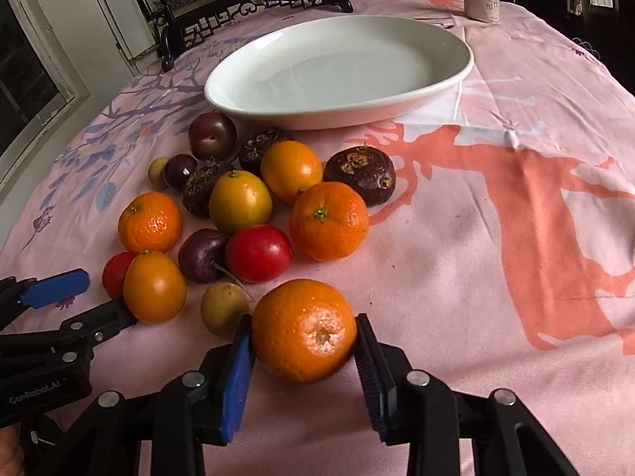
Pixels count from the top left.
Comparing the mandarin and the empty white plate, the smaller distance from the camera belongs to the mandarin.
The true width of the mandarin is 39 mm.
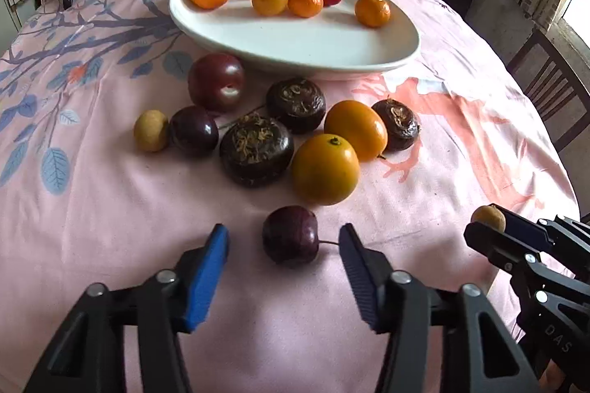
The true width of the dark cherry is 27 mm.
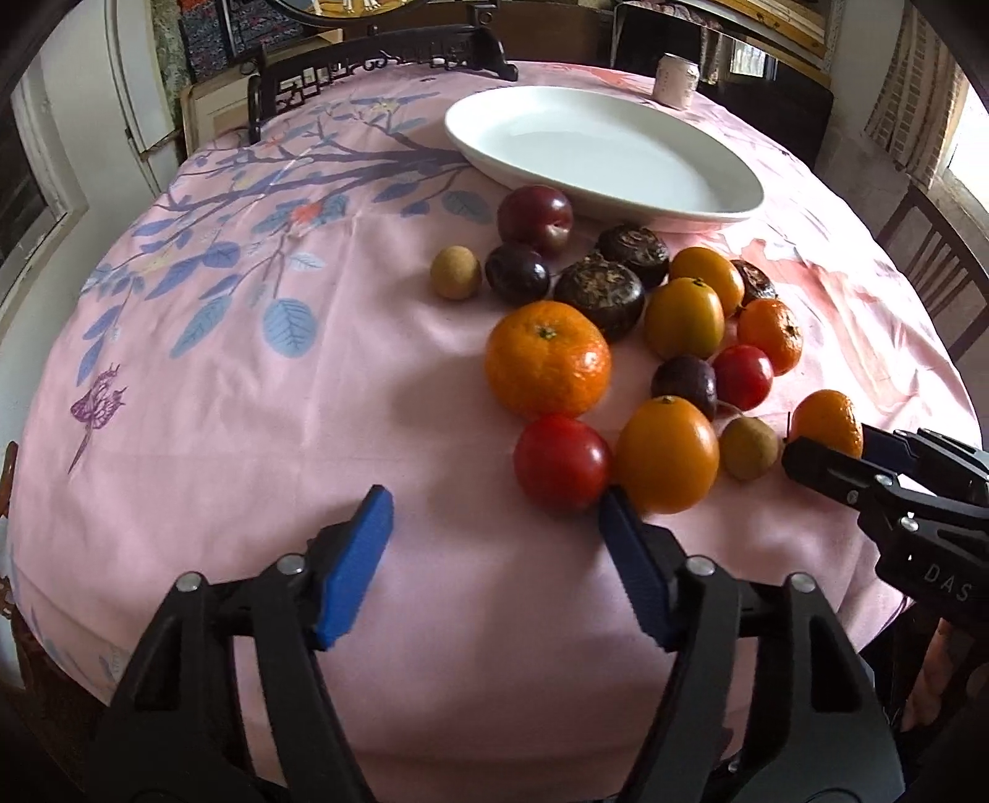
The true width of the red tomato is 30 mm.
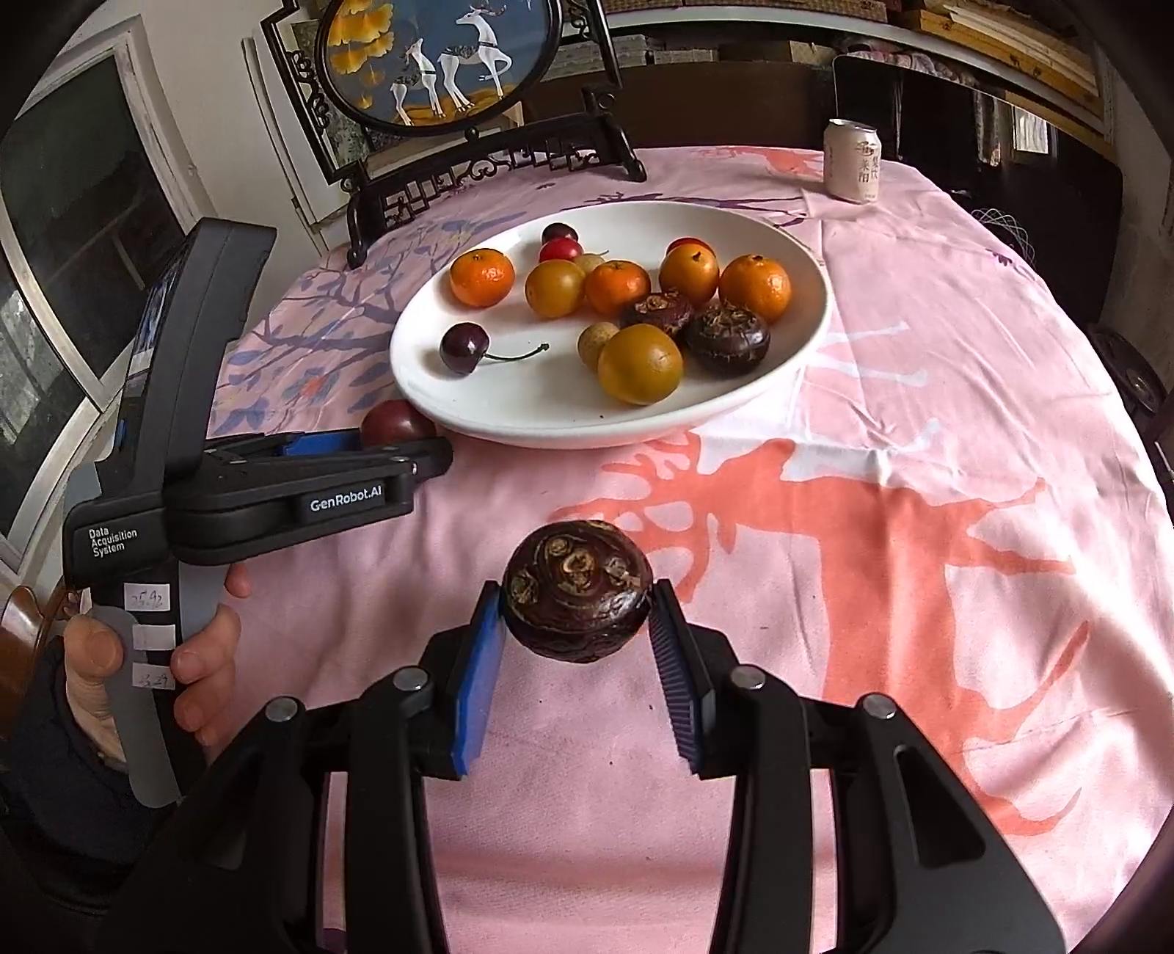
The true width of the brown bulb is 38 mm.
